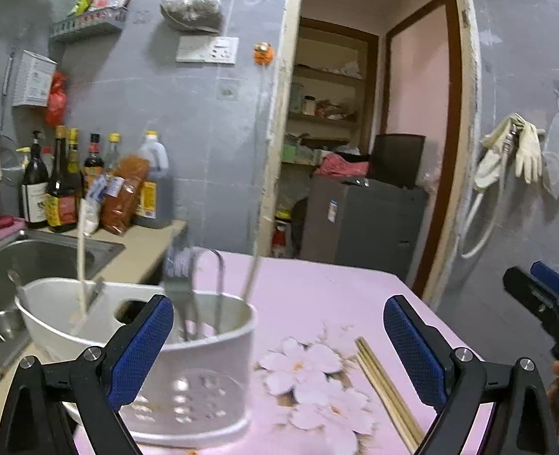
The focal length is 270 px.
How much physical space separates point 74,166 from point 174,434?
0.709 m

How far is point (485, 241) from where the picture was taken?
0.775 meters

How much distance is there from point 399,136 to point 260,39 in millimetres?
1052

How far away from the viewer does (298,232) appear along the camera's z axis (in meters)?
1.795

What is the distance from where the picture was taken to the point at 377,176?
1.547 metres

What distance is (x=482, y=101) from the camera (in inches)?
27.95

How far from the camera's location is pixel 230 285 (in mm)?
433

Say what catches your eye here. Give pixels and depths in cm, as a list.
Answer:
- fork (180,287): 19.0 cm
- white utensil holder (193,381): 14.1 cm
- pink table (318,291): 45.5 cm
- doorway (361,149): 194.6 cm

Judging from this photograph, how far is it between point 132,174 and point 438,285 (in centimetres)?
113.4

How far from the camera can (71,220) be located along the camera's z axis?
0.525 meters

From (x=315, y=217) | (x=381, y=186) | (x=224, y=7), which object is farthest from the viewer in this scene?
(x=315, y=217)

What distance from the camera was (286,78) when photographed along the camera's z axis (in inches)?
26.61

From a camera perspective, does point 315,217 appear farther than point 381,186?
Yes

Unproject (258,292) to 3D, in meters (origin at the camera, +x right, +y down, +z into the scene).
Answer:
(-0.035, 0.107, 0.426)

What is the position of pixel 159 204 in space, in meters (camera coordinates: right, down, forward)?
(-0.310, -0.060, 0.636)

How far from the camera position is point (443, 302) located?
0.934 m

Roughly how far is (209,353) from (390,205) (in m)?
1.232
